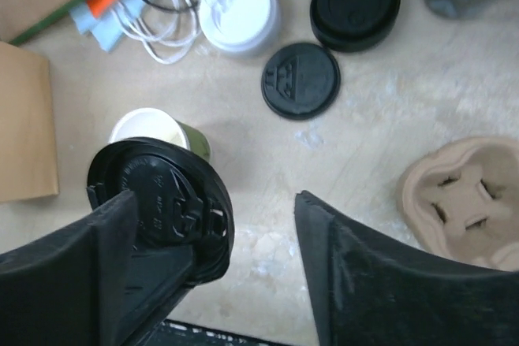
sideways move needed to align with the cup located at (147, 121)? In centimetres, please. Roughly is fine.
My estimate is 7 centimetres left.
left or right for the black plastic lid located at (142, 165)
From what I can see, left.
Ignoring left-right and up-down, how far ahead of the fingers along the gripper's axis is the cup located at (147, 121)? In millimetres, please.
Something like 167 millimetres.
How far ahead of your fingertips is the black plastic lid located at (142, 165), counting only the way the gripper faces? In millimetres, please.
Something like 29 millimetres.
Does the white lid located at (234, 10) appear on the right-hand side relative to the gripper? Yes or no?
yes
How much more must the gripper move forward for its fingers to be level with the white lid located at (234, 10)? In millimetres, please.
About 285 millimetres.
